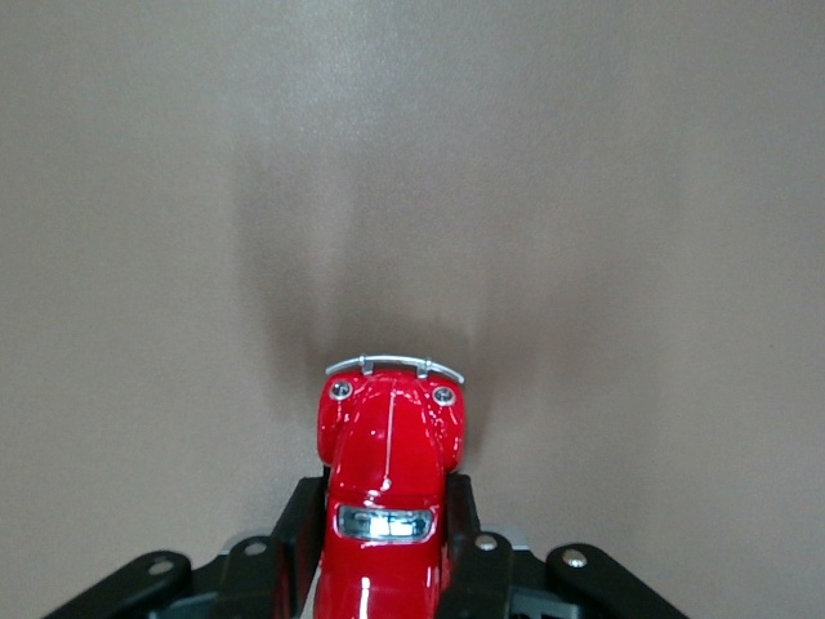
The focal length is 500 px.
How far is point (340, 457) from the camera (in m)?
0.134
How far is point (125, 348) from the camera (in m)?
0.157
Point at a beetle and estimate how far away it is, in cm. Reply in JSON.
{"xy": [391, 409], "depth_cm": 13.7}
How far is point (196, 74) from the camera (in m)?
0.145
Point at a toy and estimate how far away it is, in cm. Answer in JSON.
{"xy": [391, 516], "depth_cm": 12.9}
